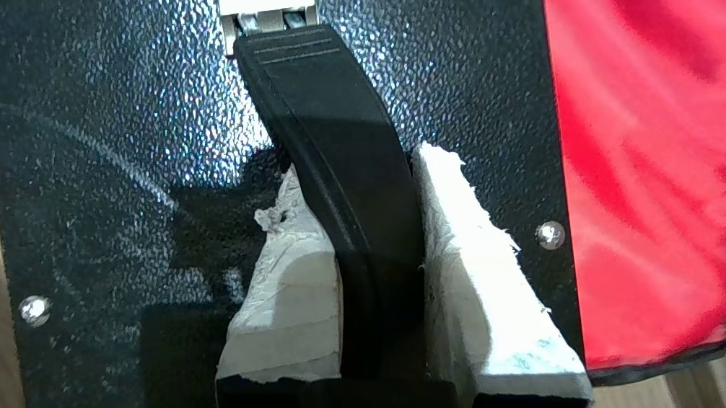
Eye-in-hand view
In this picture, how far from the camera is pixel (22, 67)? Roughly is fine. Answer: Approximately 4 inches.
If I'm looking through this camera, how far away is pixel (206, 114)? Roughly is fine. Answer: Approximately 5 inches.
Tell me the distance from the camera to pixel (122, 30). Roughly is fine. Answer: It's 5 inches away.
Need depth of pixel (36, 132) from the camera. Roughly is fine. Answer: Roughly 4 inches from the viewpoint.
Depth estimate for pixel (24, 251), please. Roughly is fine. Answer: About 5 inches from the camera.
Pixel (22, 67) from pixel (206, 114), distance? Roughly is fine. Answer: Best guess: 2 inches.
